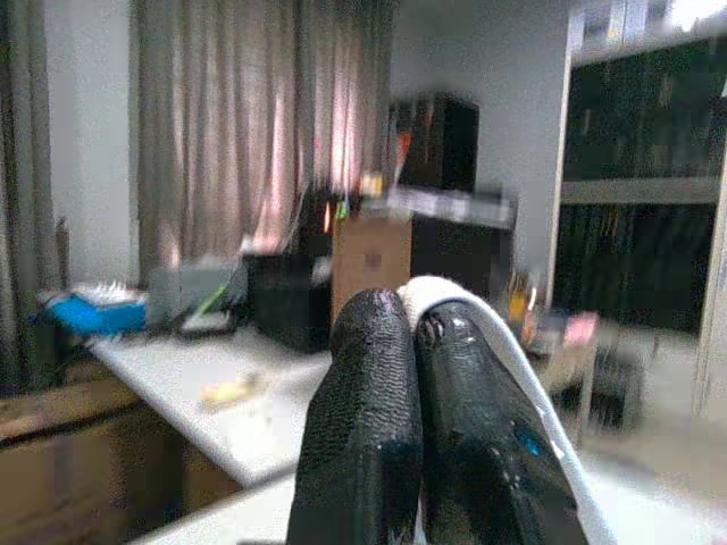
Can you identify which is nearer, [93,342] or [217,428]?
[217,428]

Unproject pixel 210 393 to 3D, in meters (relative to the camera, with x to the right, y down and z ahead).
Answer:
(-0.301, 0.221, 0.895)

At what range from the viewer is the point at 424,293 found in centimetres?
8.9

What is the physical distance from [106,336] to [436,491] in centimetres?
130.4

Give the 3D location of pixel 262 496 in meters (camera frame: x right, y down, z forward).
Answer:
(-0.134, 0.281, 0.598)

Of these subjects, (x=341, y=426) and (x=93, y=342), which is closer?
(x=341, y=426)

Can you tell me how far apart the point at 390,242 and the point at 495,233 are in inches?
9.41

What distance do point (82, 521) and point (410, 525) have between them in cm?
128.5

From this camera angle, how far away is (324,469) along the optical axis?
0.192 ft

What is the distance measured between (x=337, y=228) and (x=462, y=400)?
0.95 metres

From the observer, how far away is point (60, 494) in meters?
1.00

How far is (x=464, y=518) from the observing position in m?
0.06

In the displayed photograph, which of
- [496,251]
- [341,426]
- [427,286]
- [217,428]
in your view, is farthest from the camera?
[496,251]

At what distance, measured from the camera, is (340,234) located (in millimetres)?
993

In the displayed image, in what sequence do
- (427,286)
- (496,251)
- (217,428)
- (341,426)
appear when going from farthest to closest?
1. (496,251)
2. (217,428)
3. (427,286)
4. (341,426)

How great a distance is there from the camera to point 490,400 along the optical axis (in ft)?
0.21

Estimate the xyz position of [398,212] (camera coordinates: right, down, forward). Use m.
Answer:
(0.064, -0.134, 0.940)

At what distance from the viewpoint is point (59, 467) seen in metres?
0.99

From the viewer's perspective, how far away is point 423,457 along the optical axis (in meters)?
0.06

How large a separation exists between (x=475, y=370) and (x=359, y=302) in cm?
2.7

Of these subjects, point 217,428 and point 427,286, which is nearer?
point 427,286

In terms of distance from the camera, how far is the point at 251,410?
84.1cm
